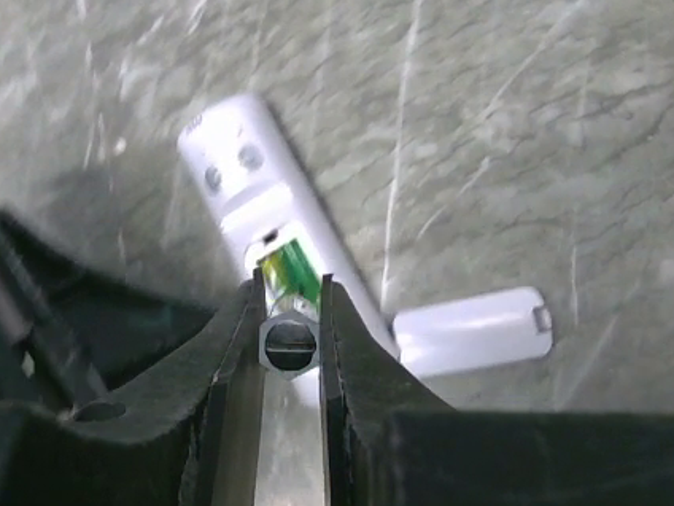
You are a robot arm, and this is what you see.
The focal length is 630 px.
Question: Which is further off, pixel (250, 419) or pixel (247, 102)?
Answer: pixel (247, 102)

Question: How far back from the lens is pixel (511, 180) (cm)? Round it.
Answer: 26 cm

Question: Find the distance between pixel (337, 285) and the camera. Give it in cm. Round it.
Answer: 14 cm

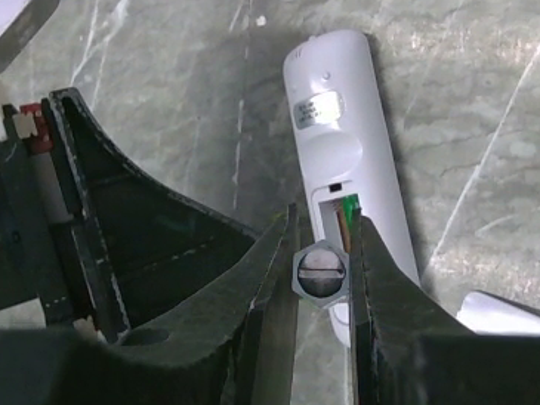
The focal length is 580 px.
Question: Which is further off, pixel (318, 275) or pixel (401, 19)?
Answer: pixel (401, 19)

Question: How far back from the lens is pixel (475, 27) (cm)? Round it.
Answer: 22 cm

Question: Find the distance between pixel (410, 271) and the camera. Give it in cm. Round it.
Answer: 25 cm

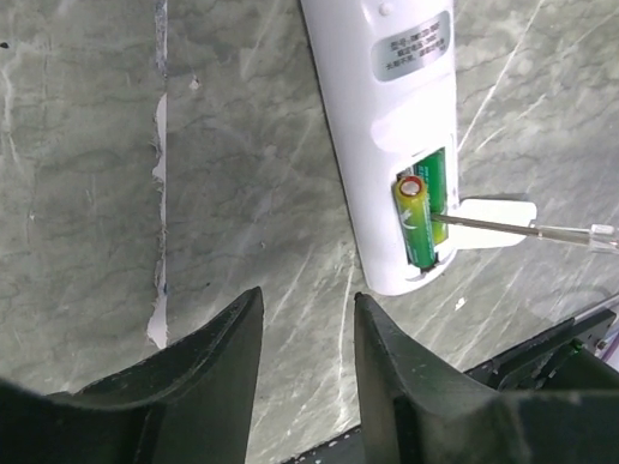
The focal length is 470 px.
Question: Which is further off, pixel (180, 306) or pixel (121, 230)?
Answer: pixel (180, 306)

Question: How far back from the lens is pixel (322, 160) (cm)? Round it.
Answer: 16 cm

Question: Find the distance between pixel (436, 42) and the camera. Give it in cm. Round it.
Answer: 13 cm

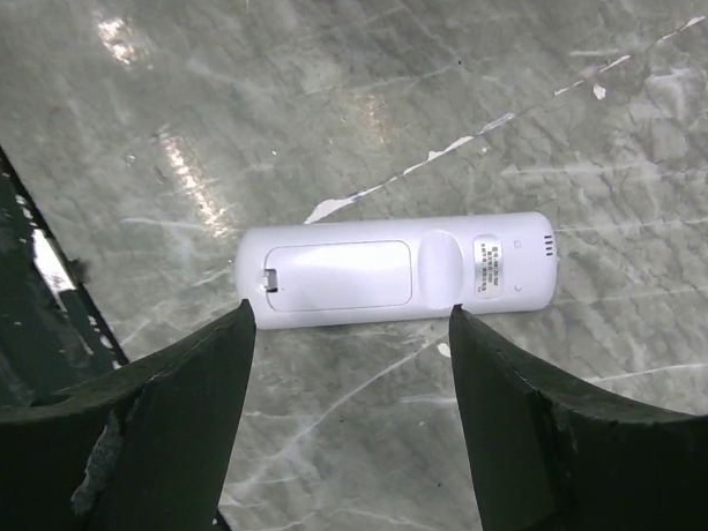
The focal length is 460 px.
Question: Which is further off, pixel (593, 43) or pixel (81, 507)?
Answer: pixel (593, 43)

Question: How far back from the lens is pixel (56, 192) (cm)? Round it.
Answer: 21 cm

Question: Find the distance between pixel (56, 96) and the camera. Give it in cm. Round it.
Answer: 20 cm

